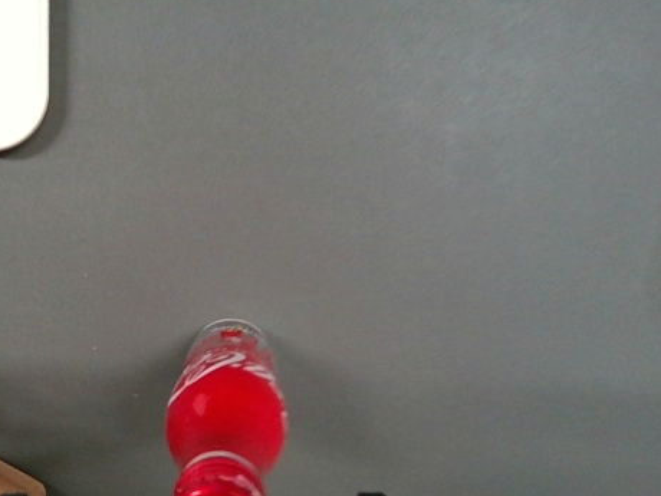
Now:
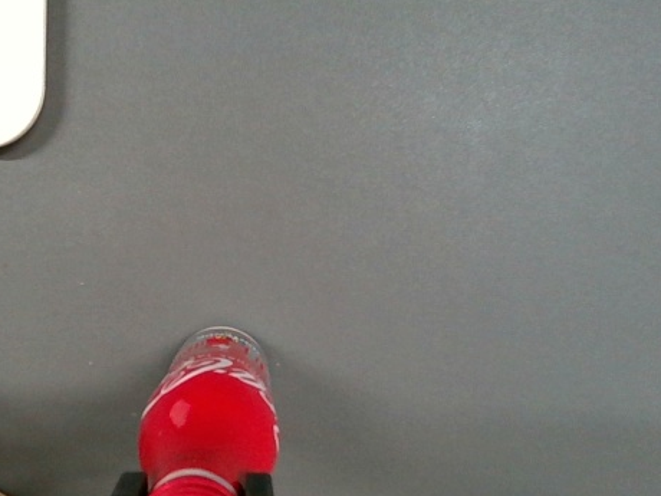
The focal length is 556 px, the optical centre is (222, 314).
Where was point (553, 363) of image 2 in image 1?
[519, 347]
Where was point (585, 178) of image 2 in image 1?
[552, 178]
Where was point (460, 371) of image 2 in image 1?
[434, 355]
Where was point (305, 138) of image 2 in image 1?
[293, 140]
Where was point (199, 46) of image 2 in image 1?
[193, 52]
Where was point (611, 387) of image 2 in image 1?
[571, 369]
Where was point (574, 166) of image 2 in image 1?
[541, 166]
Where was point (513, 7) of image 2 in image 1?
[488, 17]
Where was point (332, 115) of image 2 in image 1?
[318, 118]
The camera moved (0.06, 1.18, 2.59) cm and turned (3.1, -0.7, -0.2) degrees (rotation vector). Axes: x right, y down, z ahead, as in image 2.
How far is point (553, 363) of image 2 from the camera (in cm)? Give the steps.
In image 1: (519, 347)
Lens distortion: small
With the camera's turn undone = (519, 347) rotated by (-3.1, 0.7, 0.2) degrees = (529, 379)
Disparity in x = 529 - 553 = -24 px
Pixels from centre = 529 - 222 = 307 px
Depth = (focal length × move right - pixels from centre × move ahead) / disparity = (556 × 0.06 - 307 × 2.59) / (-24) = (33.36 - 795.13) / (-24) = -761.77 / (-24) = 31.7 cm
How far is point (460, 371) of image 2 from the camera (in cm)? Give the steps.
In image 1: (434, 355)
Lens distortion: small
With the camera's turn undone = (434, 355) rotated by (-3.1, 0.7, 0.2) degrees = (443, 386)
Disparity in x = 443 - 460 = -17 px
Pixels from centre = 443 - 222 = 221 px
Depth = (focal length × move right - pixels from centre × move ahead) / disparity = (556 × 0.06 - 221 × 2.59) / (-17) = (33.36 - 572.39) / (-17) = -539.03 / (-17) = 31.7 cm
